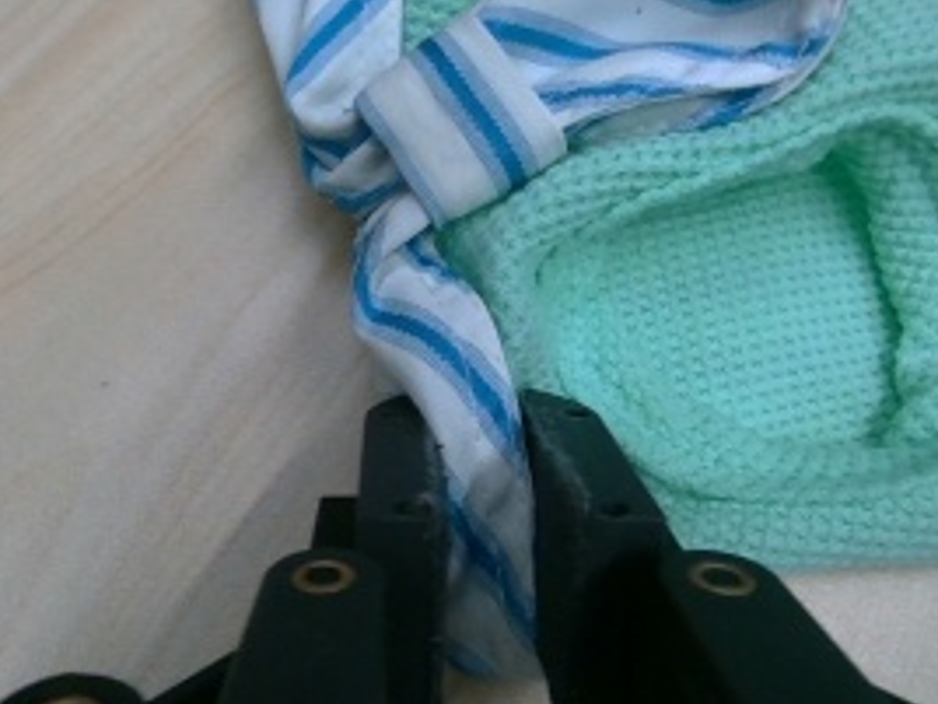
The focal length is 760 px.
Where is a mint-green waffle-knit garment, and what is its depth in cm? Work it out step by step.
Location: (771, 278)
Edges: (796, 96), (796, 562)
Size in the image = 562 - 96 = 466 px
Physical size ≈ 7.1 cm
Distance from the camera = focal length × physical size / size in the image = 760 × 7.1 / 466 = 11.6 cm
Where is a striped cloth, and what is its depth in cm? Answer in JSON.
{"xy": [561, 68], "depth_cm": 10.0}
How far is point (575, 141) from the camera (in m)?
0.100
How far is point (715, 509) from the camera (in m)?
0.098
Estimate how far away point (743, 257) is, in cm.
12.4
